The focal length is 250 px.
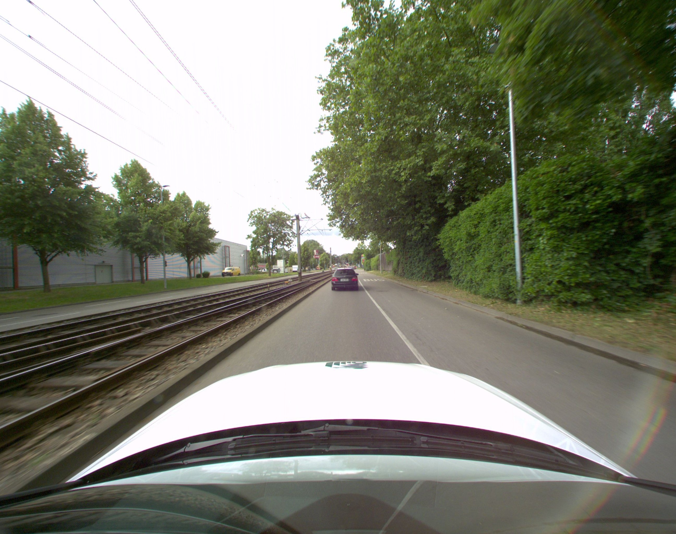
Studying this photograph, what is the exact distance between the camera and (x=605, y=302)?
20.6 ft

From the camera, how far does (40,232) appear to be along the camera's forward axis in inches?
708

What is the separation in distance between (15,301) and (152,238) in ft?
38.1

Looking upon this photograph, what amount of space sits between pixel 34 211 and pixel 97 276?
16.2 meters

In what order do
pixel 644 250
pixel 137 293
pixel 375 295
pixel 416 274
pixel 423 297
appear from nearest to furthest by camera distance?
1. pixel 644 250
2. pixel 423 297
3. pixel 375 295
4. pixel 416 274
5. pixel 137 293

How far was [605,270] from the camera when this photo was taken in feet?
21.4

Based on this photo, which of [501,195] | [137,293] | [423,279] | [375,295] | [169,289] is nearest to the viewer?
[501,195]

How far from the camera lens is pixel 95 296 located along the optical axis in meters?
20.1

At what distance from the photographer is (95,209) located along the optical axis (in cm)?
1908

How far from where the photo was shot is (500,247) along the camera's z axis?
8.91 meters

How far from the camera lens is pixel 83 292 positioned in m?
20.7

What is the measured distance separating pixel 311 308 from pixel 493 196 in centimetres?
789

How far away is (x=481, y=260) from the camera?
367 inches

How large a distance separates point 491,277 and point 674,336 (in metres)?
5.01

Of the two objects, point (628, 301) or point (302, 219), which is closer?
point (628, 301)

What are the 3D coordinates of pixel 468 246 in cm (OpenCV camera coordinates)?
(552, -83, 1108)

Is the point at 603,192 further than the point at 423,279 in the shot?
No

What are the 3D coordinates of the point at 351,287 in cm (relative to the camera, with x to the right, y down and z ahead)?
(52, 131, 1543)

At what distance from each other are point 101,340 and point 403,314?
298 inches

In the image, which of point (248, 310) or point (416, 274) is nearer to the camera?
point (248, 310)

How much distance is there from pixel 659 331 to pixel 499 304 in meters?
3.74

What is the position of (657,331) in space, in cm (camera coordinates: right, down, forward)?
(558, 116, 449)

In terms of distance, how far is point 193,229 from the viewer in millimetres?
34711
